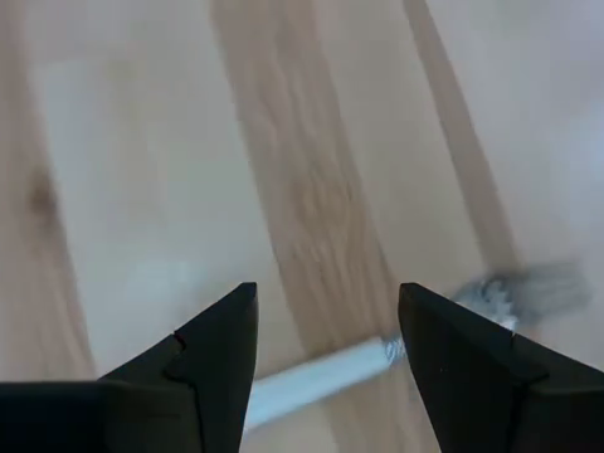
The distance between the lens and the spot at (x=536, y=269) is 188 millimeters.
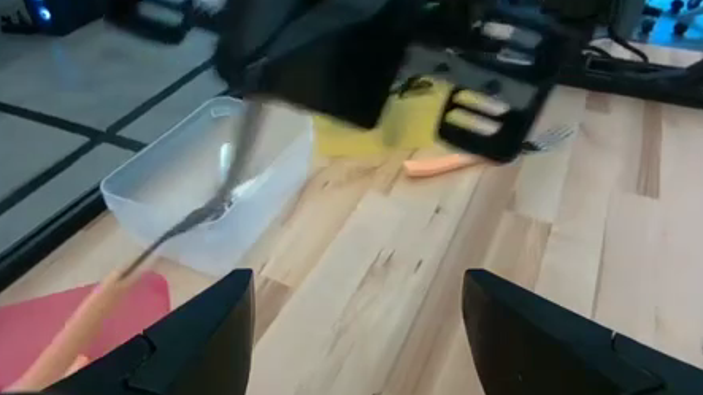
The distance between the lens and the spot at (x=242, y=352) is 92 millimeters.
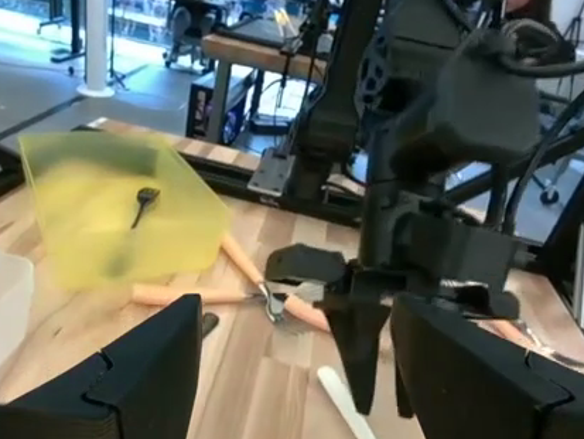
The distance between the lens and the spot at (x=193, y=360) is 93 millimeters.
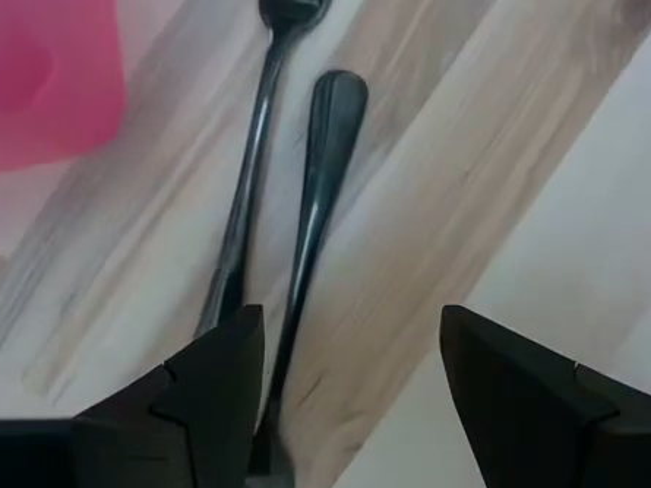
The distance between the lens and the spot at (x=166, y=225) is 157 millimeters.
